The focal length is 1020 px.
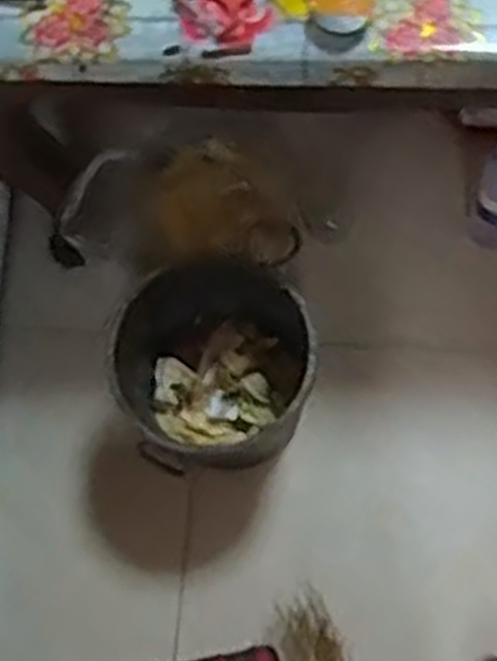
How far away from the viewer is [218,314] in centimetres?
116.6

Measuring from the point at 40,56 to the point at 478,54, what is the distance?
0.357m

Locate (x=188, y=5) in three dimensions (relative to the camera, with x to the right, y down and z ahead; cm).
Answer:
(-4.9, -26.6, 82.1)

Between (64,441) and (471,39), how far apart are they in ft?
2.414

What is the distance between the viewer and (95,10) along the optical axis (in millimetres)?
837

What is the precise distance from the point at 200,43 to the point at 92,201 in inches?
16.98

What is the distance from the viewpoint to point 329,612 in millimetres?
1150

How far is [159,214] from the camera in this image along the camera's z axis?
1.224 m

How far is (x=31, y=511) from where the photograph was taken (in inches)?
49.29

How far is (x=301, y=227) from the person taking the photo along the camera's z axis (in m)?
1.244

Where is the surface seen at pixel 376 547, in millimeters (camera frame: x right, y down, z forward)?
(143, 239, 1153)

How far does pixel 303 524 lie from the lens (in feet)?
3.911

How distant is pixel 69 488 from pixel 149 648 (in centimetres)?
21.1

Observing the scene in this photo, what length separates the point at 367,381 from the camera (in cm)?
120.4

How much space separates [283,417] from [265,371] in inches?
2.26

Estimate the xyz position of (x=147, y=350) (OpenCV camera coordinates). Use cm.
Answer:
(-11.1, 2.0, 115.3)

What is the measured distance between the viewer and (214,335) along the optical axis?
117.6 centimetres
